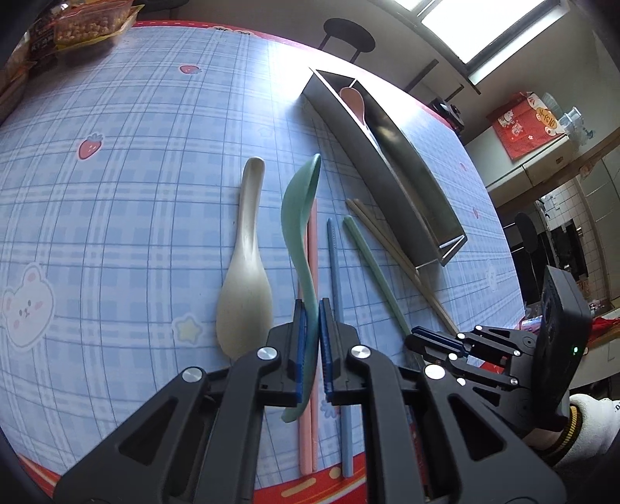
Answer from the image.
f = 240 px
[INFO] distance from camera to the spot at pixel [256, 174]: 17.6 cm
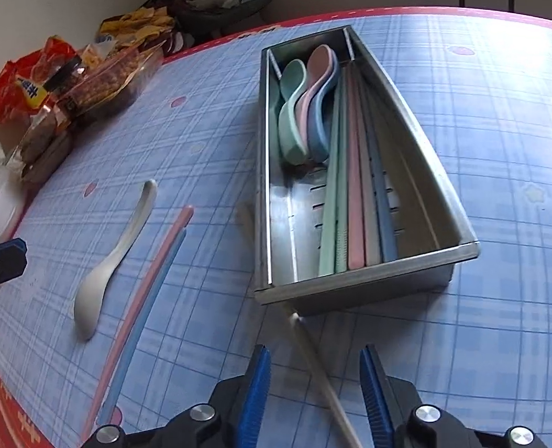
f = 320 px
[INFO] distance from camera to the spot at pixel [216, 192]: 25.6 cm
